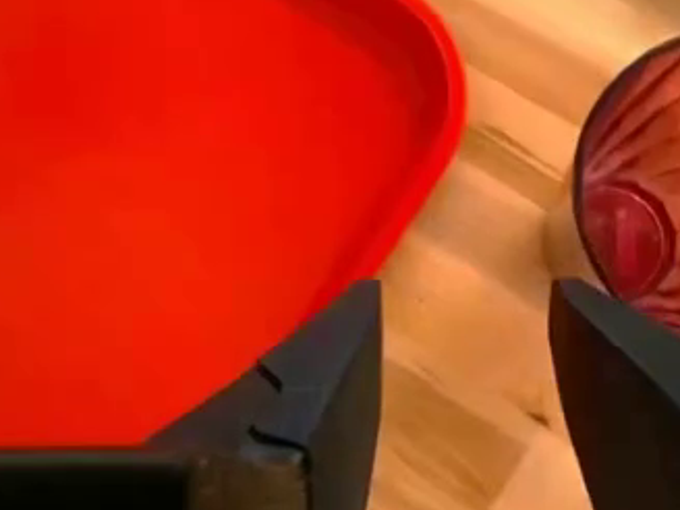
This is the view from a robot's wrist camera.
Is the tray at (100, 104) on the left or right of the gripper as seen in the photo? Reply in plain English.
Aligning the TCP with the tray at (100, 104) requires a shift to the left.
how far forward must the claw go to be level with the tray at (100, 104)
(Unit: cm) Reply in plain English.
Measured along the approach axis, the fingertips are short of the tray at (100, 104) by 24.8 cm.
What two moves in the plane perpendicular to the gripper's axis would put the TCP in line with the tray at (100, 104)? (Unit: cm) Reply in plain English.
The sideways and vertical offset from the gripper's axis to the tray at (100, 104) is 17.2 cm to the left and 2.7 cm down.
